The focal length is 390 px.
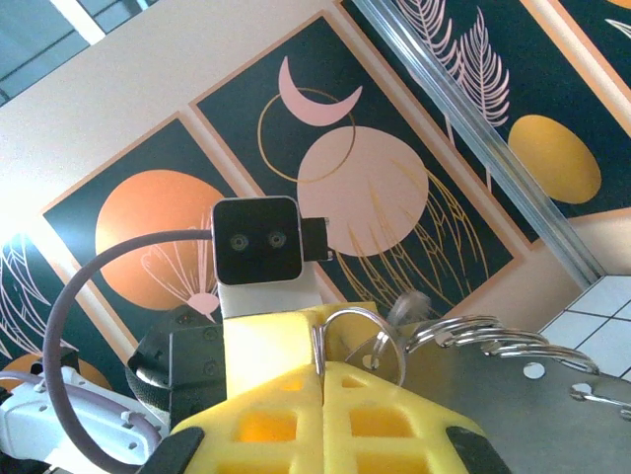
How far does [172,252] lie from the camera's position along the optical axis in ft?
2.380

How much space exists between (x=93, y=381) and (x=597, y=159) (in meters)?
0.920

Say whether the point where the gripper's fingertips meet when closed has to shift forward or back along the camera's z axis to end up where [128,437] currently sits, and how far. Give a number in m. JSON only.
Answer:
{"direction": "forward", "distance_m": 0.193}

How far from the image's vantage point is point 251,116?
75.1cm

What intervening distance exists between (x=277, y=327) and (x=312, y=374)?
2.3 centimetres

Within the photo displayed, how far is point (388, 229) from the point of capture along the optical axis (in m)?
0.749

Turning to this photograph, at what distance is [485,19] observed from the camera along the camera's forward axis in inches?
23.02

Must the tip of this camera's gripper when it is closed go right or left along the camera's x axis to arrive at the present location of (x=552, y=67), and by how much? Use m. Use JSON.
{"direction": "right", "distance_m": 0.333}

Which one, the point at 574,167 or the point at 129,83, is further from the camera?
the point at 129,83

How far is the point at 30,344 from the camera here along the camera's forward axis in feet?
2.308

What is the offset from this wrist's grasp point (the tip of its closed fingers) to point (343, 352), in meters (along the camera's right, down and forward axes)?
(0.005, -0.006, 0.006)

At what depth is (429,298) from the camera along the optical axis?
0.740m

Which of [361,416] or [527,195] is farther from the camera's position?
[527,195]

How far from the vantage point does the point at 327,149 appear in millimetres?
755

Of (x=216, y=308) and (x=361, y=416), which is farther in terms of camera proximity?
(x=216, y=308)

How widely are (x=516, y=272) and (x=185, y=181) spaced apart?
0.656 metres

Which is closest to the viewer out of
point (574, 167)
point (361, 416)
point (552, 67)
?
point (361, 416)

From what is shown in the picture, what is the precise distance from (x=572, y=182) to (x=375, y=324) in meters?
0.689

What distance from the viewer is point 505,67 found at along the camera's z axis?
61.4 cm

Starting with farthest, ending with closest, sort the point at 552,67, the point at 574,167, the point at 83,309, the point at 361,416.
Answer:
the point at 83,309, the point at 574,167, the point at 552,67, the point at 361,416

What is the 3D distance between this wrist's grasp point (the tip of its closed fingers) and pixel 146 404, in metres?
0.201

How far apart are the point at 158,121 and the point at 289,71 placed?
0.271 metres

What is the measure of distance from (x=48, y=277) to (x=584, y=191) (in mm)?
953

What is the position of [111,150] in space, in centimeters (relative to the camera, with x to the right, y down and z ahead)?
(-38.4, -17.1, 73.0)

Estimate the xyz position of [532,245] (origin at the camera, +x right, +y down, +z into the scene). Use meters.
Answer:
(0.424, 0.008, 0.754)

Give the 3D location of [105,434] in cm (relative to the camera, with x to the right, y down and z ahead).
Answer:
(-15.7, 14.5, 28.9)

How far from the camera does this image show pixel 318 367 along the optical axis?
8.6 cm
